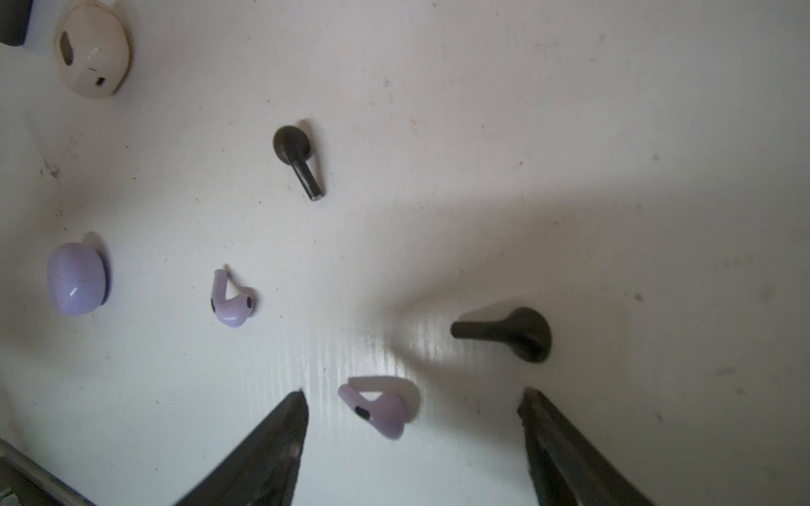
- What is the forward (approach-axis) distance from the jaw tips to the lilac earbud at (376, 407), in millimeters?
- 10 mm
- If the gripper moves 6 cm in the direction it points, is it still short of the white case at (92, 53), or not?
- yes
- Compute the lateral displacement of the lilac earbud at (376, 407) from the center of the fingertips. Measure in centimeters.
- 1.4 cm left
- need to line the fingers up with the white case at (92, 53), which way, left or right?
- left
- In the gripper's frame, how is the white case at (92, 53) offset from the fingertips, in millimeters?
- 191 mm left, 107 mm up and 141 mm forward
